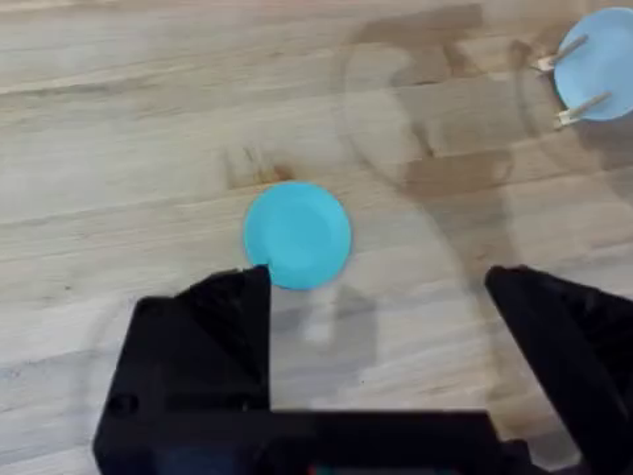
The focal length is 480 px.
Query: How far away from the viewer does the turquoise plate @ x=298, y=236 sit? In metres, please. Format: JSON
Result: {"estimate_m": 0.512}
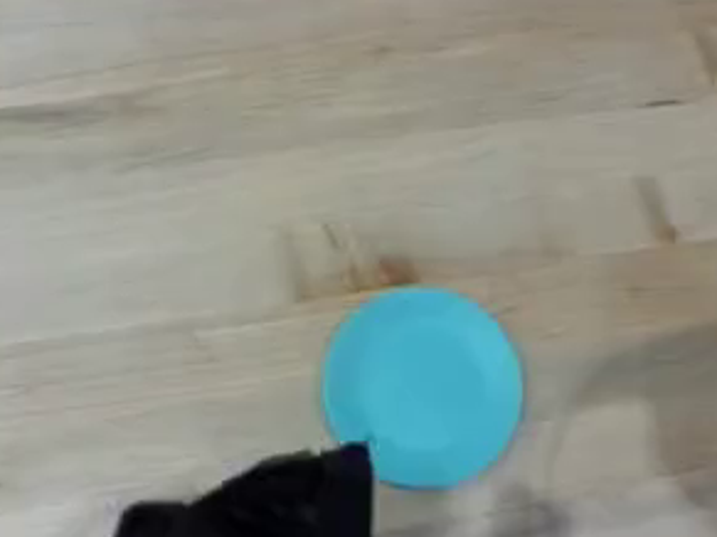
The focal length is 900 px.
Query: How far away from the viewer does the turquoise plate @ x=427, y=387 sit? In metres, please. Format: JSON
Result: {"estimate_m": 0.512}
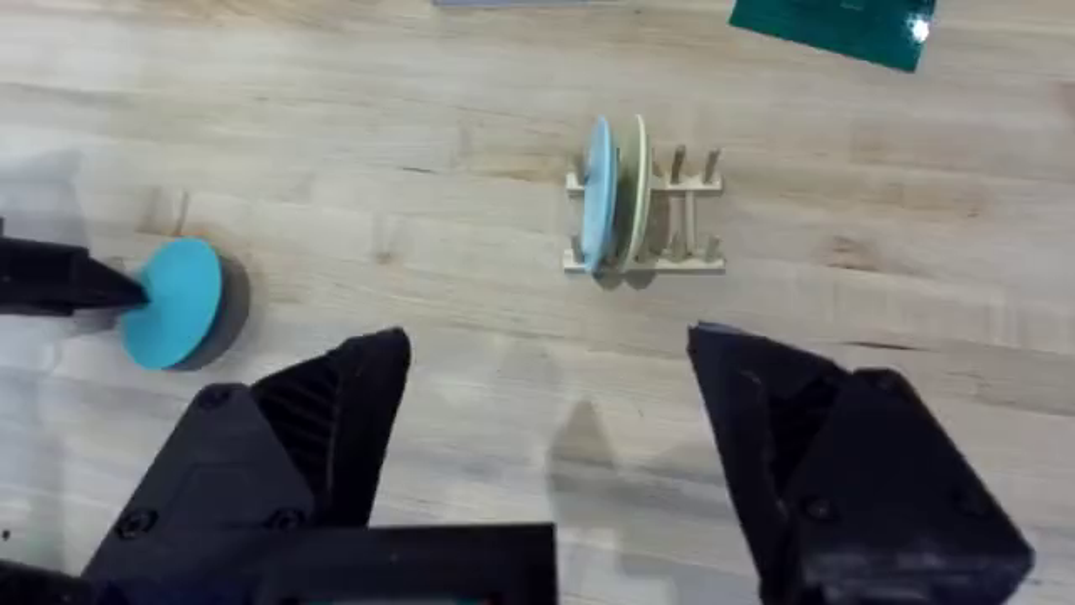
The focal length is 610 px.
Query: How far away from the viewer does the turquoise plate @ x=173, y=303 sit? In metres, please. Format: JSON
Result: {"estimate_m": 0.526}
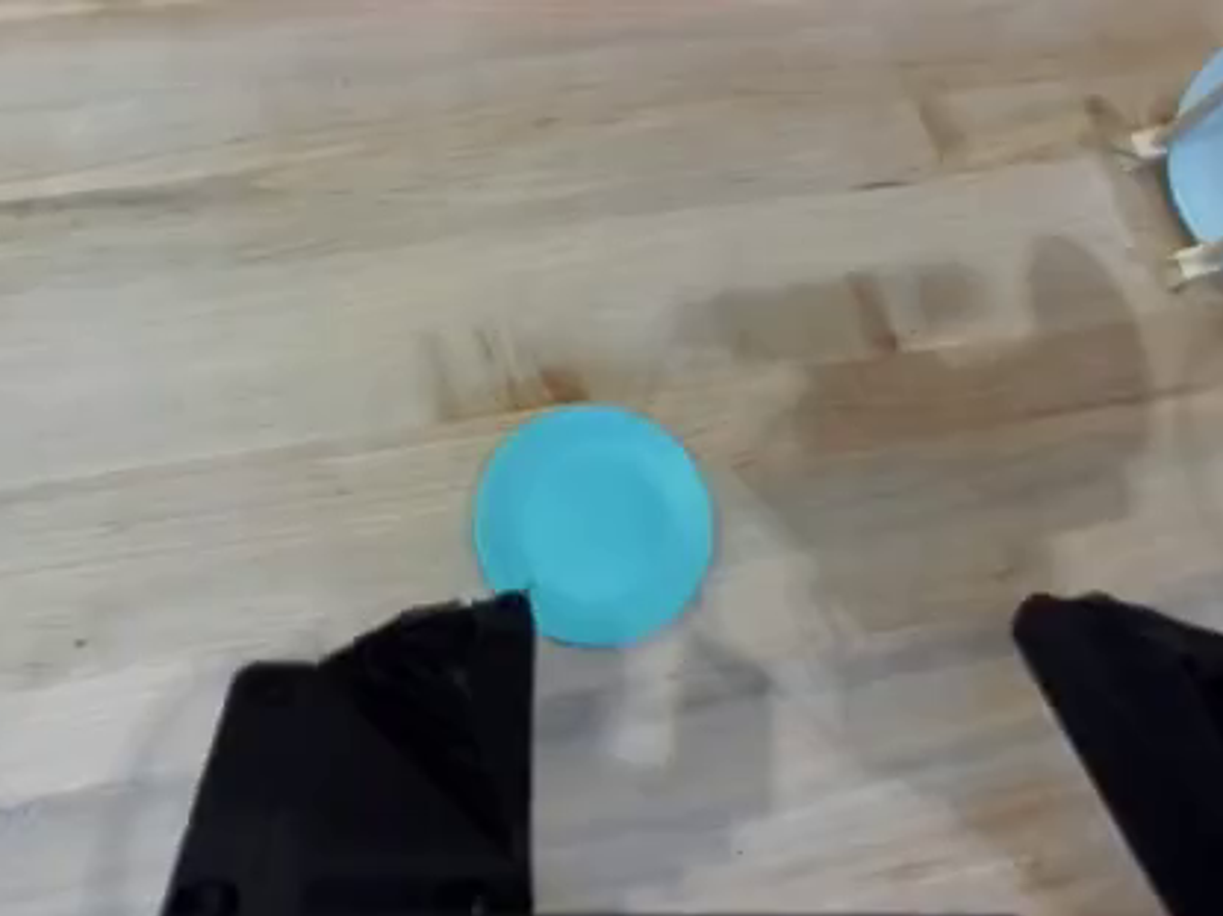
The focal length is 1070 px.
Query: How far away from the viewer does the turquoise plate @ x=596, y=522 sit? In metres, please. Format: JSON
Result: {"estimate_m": 0.512}
